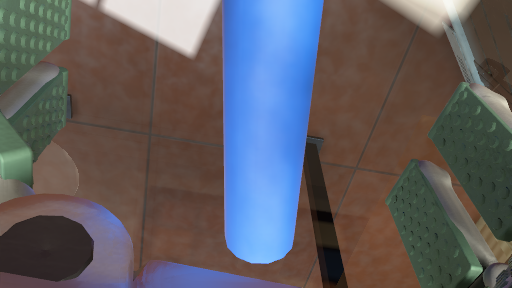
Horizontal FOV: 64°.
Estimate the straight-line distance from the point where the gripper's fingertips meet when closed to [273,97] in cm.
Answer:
5.4

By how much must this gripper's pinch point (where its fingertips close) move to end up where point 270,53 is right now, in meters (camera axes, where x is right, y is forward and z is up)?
(0.006, 0.042, 0.024)

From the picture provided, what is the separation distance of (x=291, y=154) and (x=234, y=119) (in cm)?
3.3

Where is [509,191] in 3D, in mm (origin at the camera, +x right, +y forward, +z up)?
(60, 97, -11)

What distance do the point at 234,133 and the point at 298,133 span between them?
31mm

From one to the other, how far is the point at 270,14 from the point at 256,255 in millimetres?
140

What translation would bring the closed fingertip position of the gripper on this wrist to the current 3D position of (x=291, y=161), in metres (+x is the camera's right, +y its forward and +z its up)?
(0.018, 0.078, -0.022)

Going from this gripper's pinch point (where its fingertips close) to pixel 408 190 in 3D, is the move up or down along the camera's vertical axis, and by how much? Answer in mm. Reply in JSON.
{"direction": "down", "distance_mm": 28}

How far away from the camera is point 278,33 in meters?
0.165

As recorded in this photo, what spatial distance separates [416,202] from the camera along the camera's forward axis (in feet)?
0.433

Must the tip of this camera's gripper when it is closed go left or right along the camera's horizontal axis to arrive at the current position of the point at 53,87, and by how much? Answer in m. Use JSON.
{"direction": "left", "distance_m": 0.056}

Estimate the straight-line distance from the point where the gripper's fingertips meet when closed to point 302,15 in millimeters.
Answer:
55

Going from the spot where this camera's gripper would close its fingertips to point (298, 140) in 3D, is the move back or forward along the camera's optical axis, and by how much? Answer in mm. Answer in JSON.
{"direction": "forward", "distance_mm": 74}

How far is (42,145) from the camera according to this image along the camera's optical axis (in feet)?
0.380

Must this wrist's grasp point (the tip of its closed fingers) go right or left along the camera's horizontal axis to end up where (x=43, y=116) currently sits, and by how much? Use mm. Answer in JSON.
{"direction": "left", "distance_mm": 57}

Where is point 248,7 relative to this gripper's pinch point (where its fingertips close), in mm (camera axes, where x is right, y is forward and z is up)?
(-3, 34, 41)

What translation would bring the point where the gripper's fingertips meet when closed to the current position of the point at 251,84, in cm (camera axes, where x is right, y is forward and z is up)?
(-0.2, 5.1, 1.3)

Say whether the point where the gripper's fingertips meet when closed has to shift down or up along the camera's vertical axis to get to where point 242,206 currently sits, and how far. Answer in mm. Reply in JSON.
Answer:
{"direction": "down", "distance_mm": 47}

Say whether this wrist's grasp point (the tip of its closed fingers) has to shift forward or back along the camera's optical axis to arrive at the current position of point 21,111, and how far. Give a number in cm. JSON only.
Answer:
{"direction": "back", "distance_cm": 2.8}

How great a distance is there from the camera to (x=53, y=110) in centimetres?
11.9
